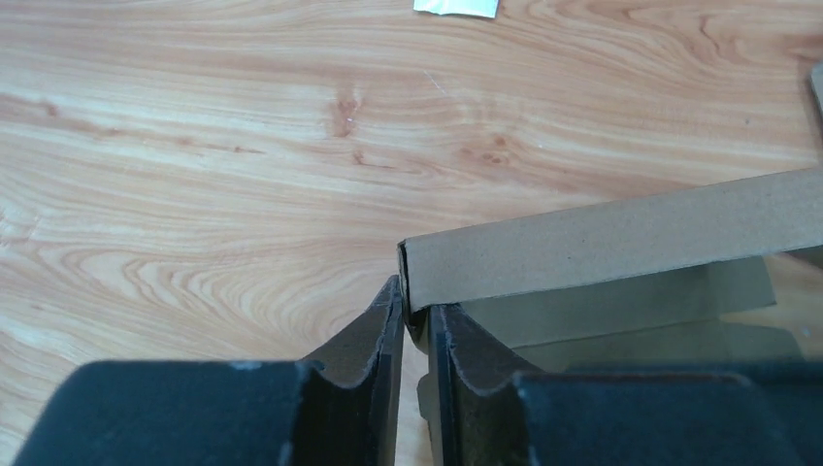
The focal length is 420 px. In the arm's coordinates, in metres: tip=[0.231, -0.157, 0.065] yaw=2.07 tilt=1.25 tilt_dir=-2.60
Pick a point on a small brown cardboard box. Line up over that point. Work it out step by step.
Small brown cardboard box: pixel (598, 282)
Where the gripper would land: (415, 286)
Gap right in the image ~ 0.054 m
Gap up in the image ~ -0.007 m
Image right, in the arm's axes = (cos(yaw), sin(yaw)) = (cos(2.07), sin(2.07)) = (-0.479, 0.878)
Image up, in the arm's axes = (-sin(yaw), cos(yaw)) = (-0.878, -0.479)
Move = gap right * image right + gap up * image up = 0.054 * (-0.479, 0.878) + (-0.007) * (-0.878, -0.479) = (-0.020, 0.051) m
Target = tip + move = (0.231, -0.157) + (-0.020, 0.051) = (0.211, -0.106) m
Distance to move = sqrt((-0.020)**2 + 0.051**2) = 0.055 m
Lined up before moving (within 0.02 m)? 0.055 >= 0.02, so no
